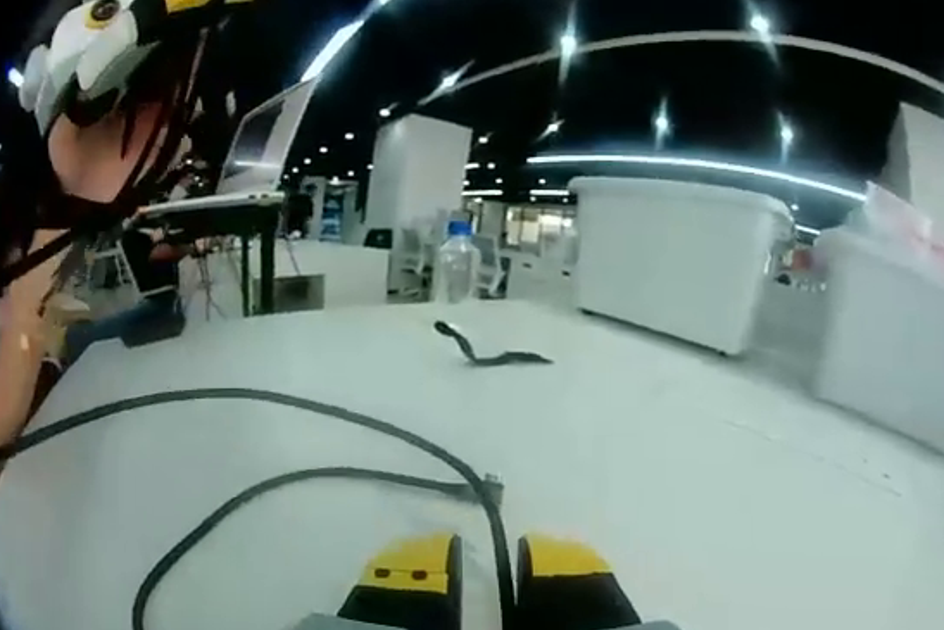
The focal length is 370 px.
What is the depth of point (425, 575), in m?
0.076
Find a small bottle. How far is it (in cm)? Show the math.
Pixel: (459, 259)
Edges: (454, 302), (460, 221)
Apparent size = √((460 - 454)² + (302 - 221)²) = 81 px
Actual size ≈ 11.0 cm
Depth = focal length × actual size / apparent size = 370 × 11.0 / 81 = 50.2 cm
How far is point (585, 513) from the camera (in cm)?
17.0
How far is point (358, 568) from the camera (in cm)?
11.8
